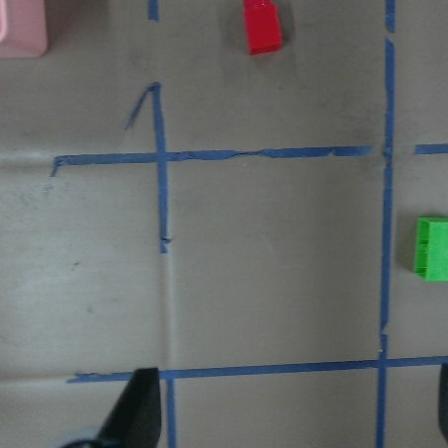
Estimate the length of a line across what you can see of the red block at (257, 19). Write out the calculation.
Physical span: about 3.1 cm
Opposite edges: (246, 21), (278, 17)
Apparent span = sqrt((278 - 246)^2 + (21 - 17)^2) = 32 px
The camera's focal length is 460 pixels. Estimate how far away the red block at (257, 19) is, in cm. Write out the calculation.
Depth = focal length * physical span / apparent span = 460 * 3.1 / 32 = 44.6 cm
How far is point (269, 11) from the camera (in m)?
0.432
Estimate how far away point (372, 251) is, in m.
0.502
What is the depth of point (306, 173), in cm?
48.5
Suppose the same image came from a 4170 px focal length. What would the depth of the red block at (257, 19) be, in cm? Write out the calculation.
Depth = focal length * physical span / apparent span = 4170 * 3.1 / 32 = 404.0 cm
